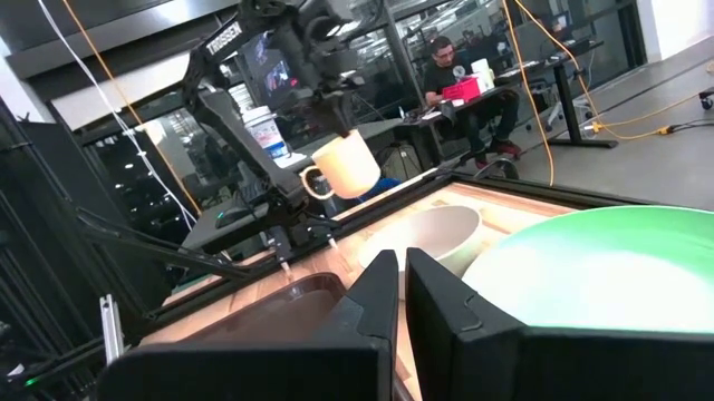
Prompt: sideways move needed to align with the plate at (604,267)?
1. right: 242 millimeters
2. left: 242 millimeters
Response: 1. right: 242 millimeters

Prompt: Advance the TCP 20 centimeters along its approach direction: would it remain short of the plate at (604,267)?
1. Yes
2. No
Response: 1. Yes

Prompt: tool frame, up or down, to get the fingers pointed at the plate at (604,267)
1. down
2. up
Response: 1. down

